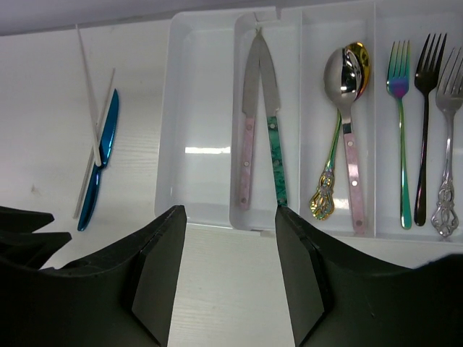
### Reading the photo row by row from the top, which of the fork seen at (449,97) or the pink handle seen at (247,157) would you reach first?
the fork

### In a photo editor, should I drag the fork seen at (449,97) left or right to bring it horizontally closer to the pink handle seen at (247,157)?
left

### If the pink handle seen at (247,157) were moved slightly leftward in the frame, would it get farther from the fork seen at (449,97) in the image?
yes

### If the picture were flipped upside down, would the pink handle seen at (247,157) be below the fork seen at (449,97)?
no

